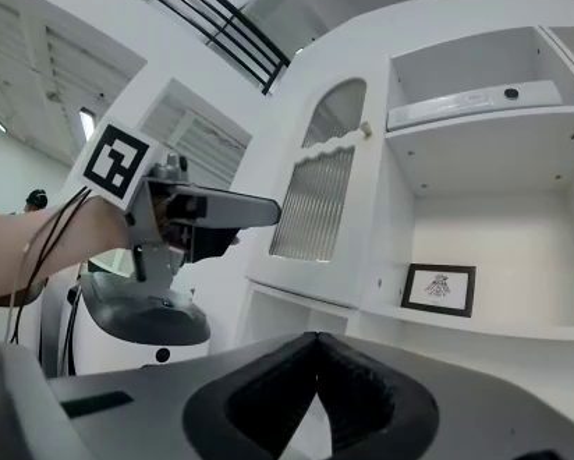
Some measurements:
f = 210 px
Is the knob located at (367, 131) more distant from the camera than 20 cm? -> yes
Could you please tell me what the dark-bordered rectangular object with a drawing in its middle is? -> A framed picture
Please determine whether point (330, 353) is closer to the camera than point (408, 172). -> yes
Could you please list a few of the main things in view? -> White cabinet, shelves, framed picture, handheld gripper, person's arm, black railing
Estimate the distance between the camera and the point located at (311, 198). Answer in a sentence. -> Looking through the camera, the point located at (311, 198) is about 44 cm away.
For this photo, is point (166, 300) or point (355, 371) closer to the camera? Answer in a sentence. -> In this photo, of point (166, 300) and point (355, 371), the one closer to the camera is point (355, 371).
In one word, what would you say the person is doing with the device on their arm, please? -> Holding
